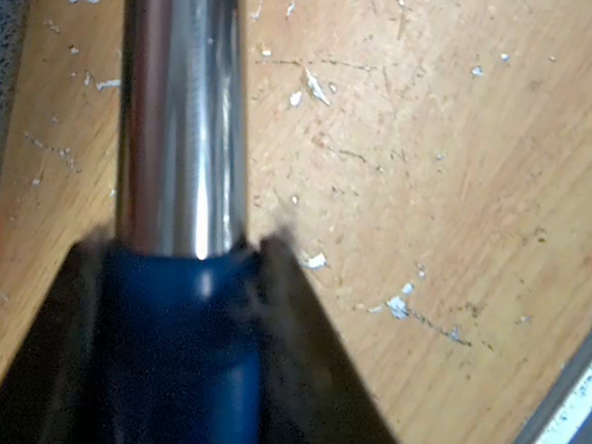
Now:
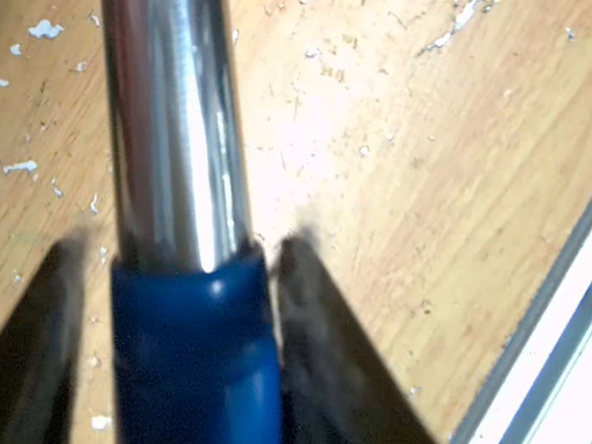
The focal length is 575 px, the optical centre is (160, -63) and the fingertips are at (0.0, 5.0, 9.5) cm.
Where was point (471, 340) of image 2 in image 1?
[590, 270]
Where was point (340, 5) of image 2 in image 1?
out of view
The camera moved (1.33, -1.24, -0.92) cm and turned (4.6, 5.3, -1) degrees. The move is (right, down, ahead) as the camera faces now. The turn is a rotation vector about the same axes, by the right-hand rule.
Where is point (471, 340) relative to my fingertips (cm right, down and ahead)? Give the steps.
Match in image 1: (590, 270)
Lens distortion: small
Corrected for the turn = (590, 270) rotated by (-4.6, -5.3, 1) degrees = (525, 318)
Disparity in x = 525 - 471 = 54 px
Pixels from centre = 525 - 160 = 365 px
Depth = (focal length * move right - pixels from centre * move ahead) / disparity = (575 * 1.33 - 365 * (-0.92)) / 54 = (764.75 - (-335.8)) / 54 = 1100.55 / 54 = 20.4 cm
Right of the camera: about 11.1 cm
Down from the camera: about 13.4 cm
Offset = (right, down, depth) - fingertips = (11.1, 13.4, 20.4) - (0.0, 5.0, 9.5) = (11.1, 8.4, 10.9) cm
Between the fingers? no
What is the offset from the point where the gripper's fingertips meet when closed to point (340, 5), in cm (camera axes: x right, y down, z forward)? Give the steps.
Match in image 1: out of view, so can't triangulate
Depth by eye: about 20.2 cm
Right of the camera: about 6.3 cm
Down from the camera: about 2.2 cm
Offset = (right, down, depth) - fingertips = (6.3, 2.2, 20.2) - (0.0, 5.0, 9.5) = (6.3, -2.8, 10.7) cm
Between the fingers? no
